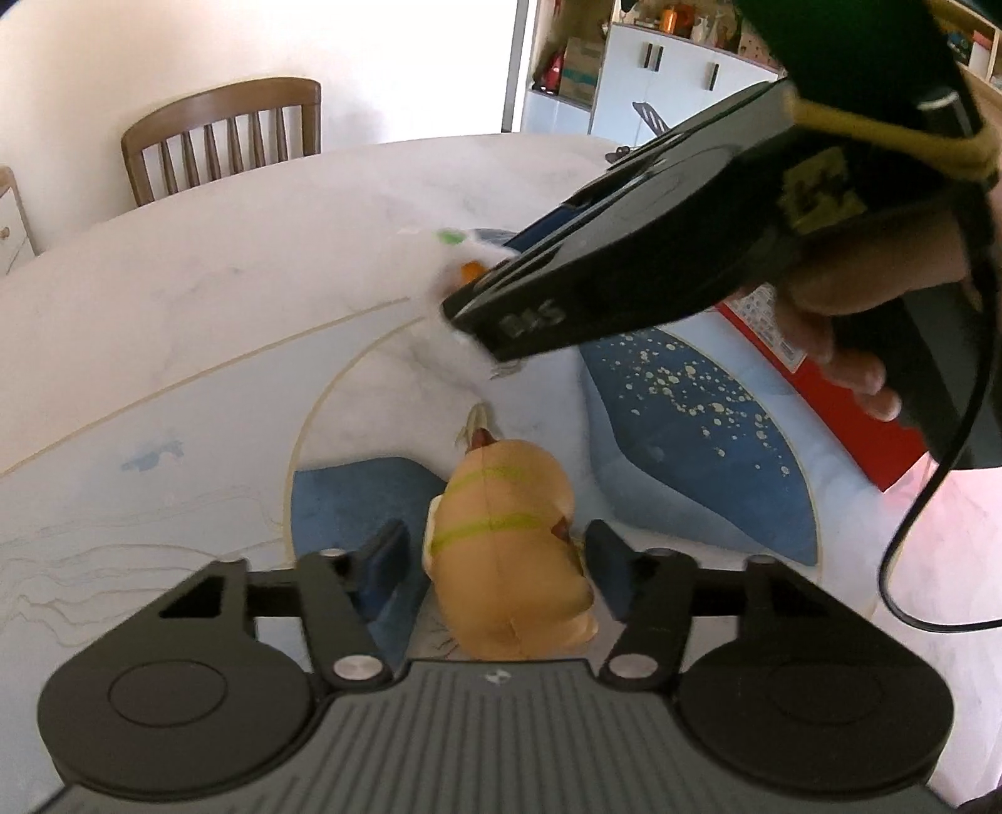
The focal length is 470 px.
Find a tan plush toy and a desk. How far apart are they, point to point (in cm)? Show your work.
Tan plush toy: at (507, 563), depth ≈ 11.3 cm
Desk: at (219, 300), depth ≈ 23.2 cm
Offset in the image plane ≈ 19.4 cm
Depth offset = 23.2 − 11.3 = 11.9 cm
Total distance = √(offset in the image plane² + depth offset²) = √(19.4² + 11.9²) = 22.8 cm
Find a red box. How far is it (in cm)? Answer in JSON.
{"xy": [833, 401], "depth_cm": 22.7}
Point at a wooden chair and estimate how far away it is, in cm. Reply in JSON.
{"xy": [222, 113], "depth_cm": 68.0}
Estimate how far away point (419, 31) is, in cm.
82.2
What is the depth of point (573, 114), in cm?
224.2
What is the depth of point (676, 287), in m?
0.078
